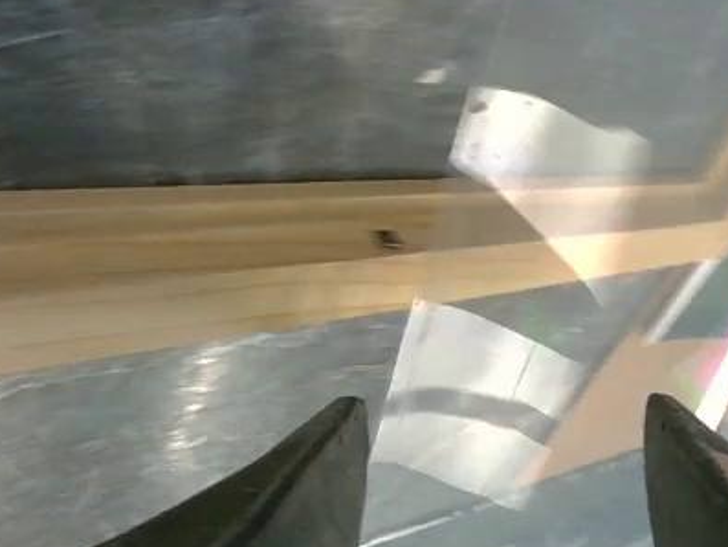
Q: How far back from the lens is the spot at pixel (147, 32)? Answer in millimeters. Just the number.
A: 114
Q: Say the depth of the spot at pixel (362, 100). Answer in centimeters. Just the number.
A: 13.9
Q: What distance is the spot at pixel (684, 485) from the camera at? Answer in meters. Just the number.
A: 0.100
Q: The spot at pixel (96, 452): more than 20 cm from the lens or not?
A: nope
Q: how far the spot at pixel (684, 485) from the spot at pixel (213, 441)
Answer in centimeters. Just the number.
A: 11.5
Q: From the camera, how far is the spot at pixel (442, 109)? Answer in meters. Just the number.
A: 0.150
